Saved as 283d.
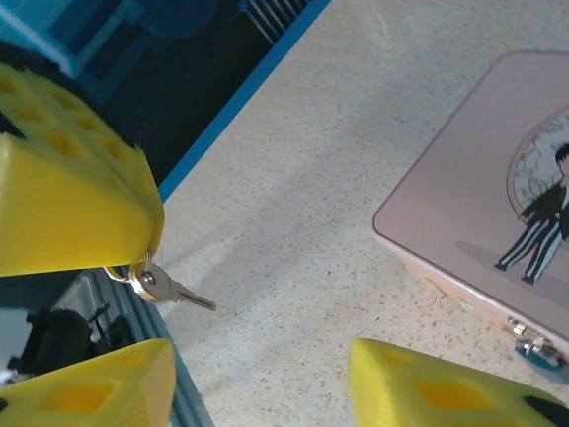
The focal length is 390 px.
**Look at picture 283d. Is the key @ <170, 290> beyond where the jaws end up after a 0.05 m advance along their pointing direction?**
no

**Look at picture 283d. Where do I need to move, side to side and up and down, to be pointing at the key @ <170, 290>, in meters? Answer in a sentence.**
Getting the TCP in line with the key @ <170, 290> takes 0.025 m left and 0.005 m up.

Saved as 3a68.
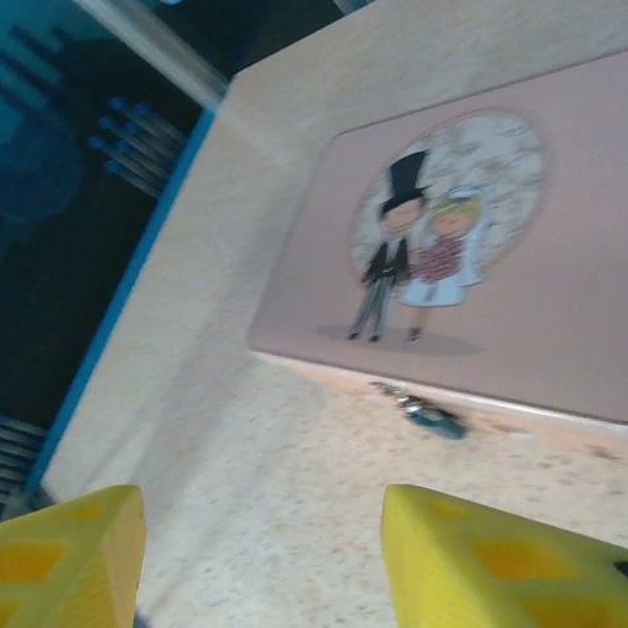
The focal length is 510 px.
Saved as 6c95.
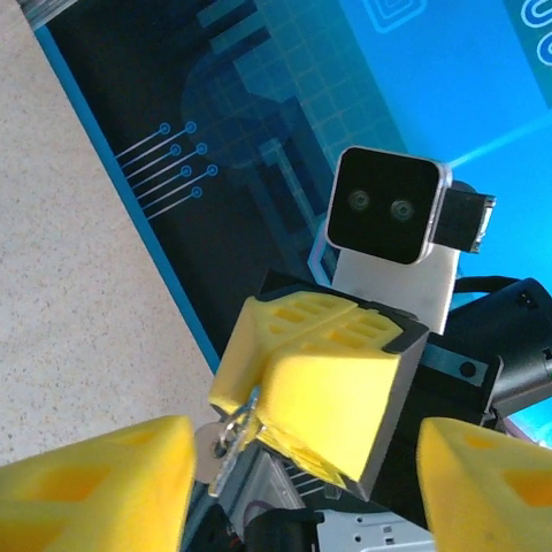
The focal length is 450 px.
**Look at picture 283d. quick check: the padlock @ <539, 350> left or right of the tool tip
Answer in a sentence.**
Compared with the jaws, the padlock @ <539, 350> is off to the right.

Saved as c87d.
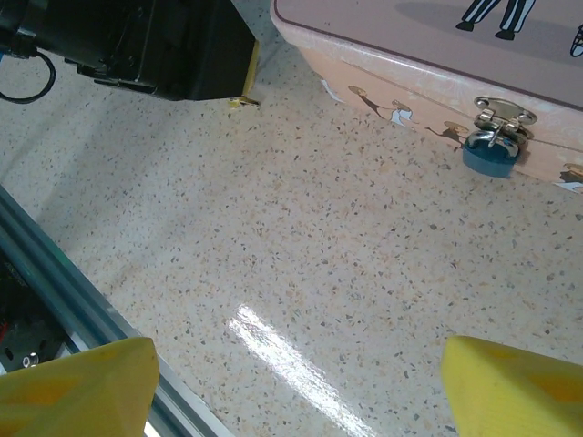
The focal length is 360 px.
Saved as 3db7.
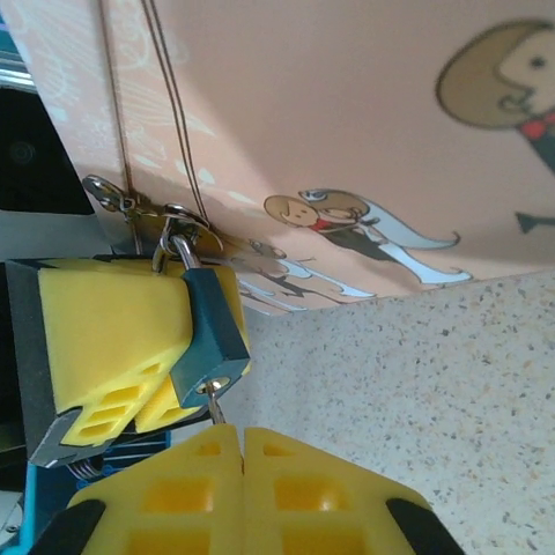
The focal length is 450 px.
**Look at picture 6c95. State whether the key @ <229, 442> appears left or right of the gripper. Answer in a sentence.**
The side of the gripper that the key @ <229, 442> is on is the left.

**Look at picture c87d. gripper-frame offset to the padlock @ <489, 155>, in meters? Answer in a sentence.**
The move that takes the tool tip to the padlock @ <489, 155>, in its own frame, is 0.091 m right, 0.027 m up and 0.097 m forward.

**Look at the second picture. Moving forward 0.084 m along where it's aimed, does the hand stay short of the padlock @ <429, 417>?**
yes

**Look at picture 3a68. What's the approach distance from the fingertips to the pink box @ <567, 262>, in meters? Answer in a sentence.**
The gripper's remaining advance to be level with the pink box @ <567, 262> is 0.132 m.

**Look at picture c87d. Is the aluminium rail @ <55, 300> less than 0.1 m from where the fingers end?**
no

